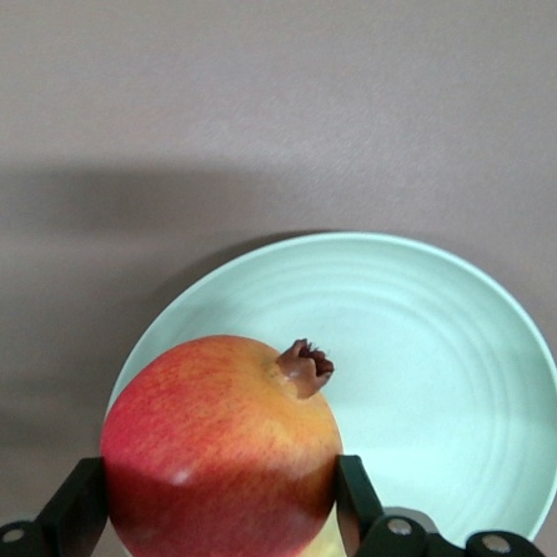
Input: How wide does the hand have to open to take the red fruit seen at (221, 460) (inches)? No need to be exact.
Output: About 3 inches across.
